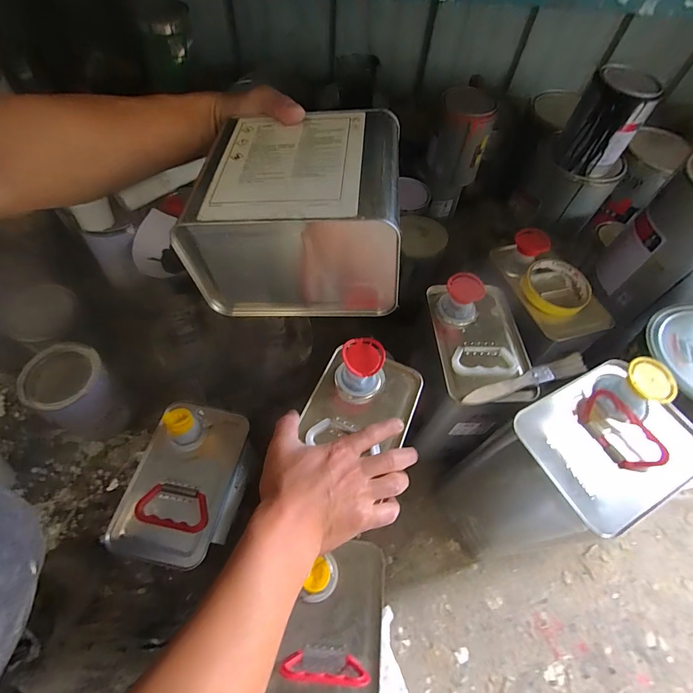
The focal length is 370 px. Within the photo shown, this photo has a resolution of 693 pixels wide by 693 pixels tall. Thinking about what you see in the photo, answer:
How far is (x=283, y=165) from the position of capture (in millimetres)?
305

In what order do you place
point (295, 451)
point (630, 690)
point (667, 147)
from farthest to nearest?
point (667, 147), point (630, 690), point (295, 451)

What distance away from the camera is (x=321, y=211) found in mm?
271

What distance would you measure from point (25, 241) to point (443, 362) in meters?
0.762

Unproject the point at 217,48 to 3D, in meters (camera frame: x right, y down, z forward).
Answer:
(-0.263, -0.607, 0.759)

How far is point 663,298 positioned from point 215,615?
0.592 m

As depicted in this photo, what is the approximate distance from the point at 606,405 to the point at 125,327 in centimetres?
73.3

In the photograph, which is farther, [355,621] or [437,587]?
[437,587]

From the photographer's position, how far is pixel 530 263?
0.507 m

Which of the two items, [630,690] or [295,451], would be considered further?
[630,690]

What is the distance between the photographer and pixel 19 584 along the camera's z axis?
0.806 ft

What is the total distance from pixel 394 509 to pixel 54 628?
47.3cm

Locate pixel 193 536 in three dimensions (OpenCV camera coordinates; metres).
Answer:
(-0.173, 0.214, 0.420)

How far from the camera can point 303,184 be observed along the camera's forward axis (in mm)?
291

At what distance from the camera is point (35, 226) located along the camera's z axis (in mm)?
686

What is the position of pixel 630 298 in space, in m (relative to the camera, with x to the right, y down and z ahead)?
(0.394, -0.067, 0.516)

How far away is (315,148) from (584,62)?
3.088ft

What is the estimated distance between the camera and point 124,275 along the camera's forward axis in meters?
0.685

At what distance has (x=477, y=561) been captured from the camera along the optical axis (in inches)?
21.59

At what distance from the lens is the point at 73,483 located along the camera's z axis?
56.8 centimetres

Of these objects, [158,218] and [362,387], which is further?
[158,218]

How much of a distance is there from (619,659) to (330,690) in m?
0.414

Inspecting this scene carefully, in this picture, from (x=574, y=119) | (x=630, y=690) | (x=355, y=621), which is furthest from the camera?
(x=574, y=119)
